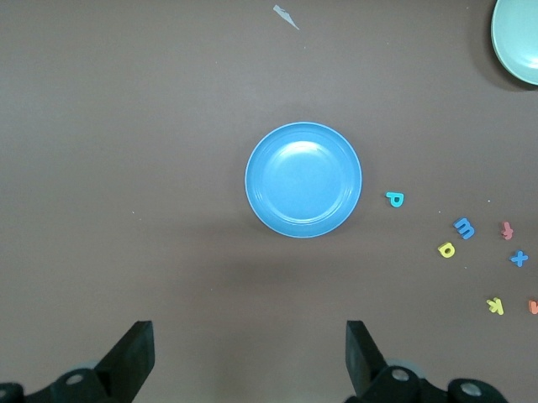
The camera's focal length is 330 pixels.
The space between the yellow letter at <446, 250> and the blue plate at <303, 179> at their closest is 179mm.
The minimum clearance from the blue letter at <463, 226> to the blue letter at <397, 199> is 103mm.
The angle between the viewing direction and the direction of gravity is 9°.
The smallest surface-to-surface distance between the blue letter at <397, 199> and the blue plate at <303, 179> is 52mm.
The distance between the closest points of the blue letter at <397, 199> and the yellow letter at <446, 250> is 109mm.
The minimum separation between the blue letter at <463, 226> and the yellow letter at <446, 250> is 23mm.
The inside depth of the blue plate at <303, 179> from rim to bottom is 20mm.
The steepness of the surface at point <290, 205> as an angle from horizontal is 5°.
